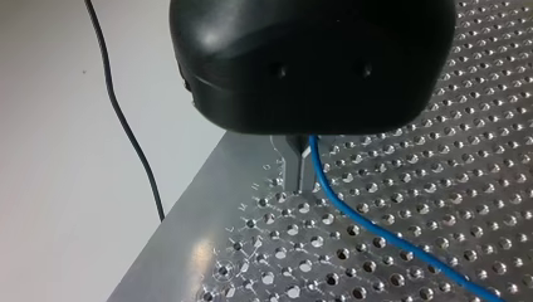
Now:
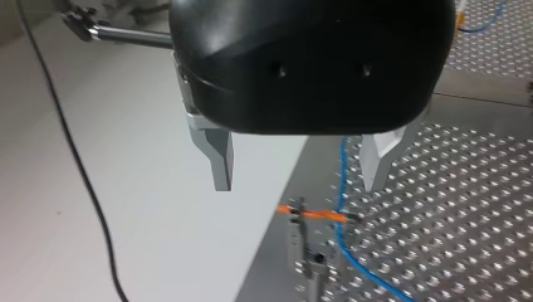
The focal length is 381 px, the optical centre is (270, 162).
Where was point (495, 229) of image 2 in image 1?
[498, 102]
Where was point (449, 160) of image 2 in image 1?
[471, 30]
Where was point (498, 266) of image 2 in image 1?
[489, 135]
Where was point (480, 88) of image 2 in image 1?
out of view
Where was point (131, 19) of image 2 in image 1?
out of view
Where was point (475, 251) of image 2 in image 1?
[470, 118]
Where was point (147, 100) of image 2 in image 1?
out of view
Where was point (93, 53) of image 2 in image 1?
out of view
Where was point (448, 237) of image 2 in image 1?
[446, 103]
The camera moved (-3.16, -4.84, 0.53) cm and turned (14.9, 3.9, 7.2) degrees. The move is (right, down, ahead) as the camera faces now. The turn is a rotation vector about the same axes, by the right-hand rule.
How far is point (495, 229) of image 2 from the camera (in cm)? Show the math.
Match in image 1: (498, 102)
Lens distortion: small
Without the rotation = (498, 102) rotated by (-14.9, -3.9, -7.2) degrees = (458, 177)
Parallax in y = 177 - 229 = -52 px
Pixels from centre = 177 - 162 = 15 px
Depth = (focal length * move down - pixels from centre * move ahead) / parallax = (381 * (-4.84) - 15 * 0.53) / (-52) = (-1844.04 - 7.95) / (-52) = -1851.99 / (-52) = 35.6 cm
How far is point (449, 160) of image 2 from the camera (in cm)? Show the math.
Match in image 1: (471, 30)
Lens distortion: small
Without the rotation = (471, 30) rotated by (-14.9, -3.9, -7.2) degrees = (418, 116)
Parallax in y = 116 - 160 = -44 px
Pixels from centre = 116 - 162 = -46 px
Depth = (focal length * move down - pixels from centre * move ahead) / parallax = (381 * (-4.84) - (-46) * 0.53) / (-44) = (-1844.04 - (-24.38)) / (-44) = -1819.66 / (-44) = 41.4 cm
